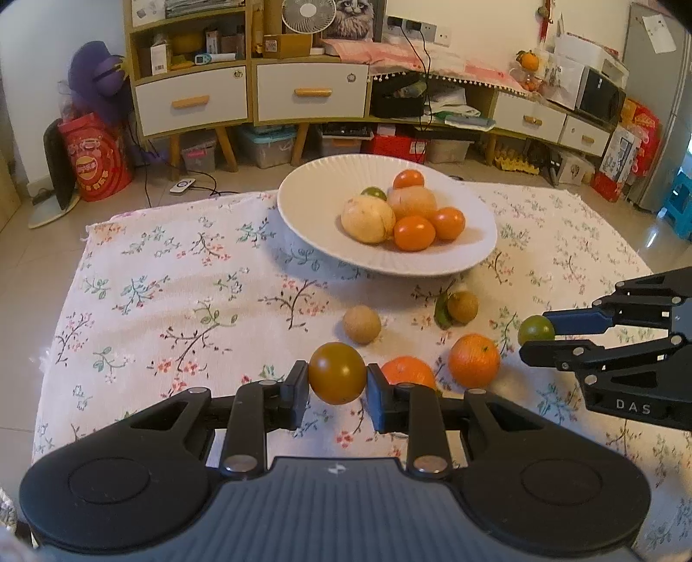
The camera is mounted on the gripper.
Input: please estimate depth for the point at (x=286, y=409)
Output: That's 0.104m.
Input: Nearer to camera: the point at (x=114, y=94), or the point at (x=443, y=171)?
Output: The point at (x=114, y=94) is in front.
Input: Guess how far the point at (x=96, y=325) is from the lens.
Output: It's about 0.212m away.
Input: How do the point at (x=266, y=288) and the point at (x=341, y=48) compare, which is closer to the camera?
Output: The point at (x=266, y=288) is the nearer one.
